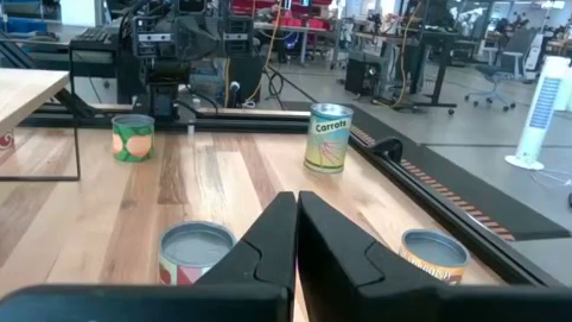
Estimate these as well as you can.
Prompt: What distance is the spot at x=288, y=14 from the camera at in feet? Digits only.
Response: 15.5

Prompt: I need to know which is nearer the camera, the spot at x=305, y=45 or the spot at x=567, y=152.
Response: spot at x=567, y=152

Prompt: Given the spot at x=59, y=266 and the spot at x=421, y=25, return the one closer to the camera.
Response: spot at x=59, y=266

Prompt: Could you estimate how far the spot at x=372, y=20 is from the camera in feet? Digits only.
Response: 16.2

Prompt: What depth does the camera see the spot at x=514, y=107 at in feet? Digits only.
Response: 17.2

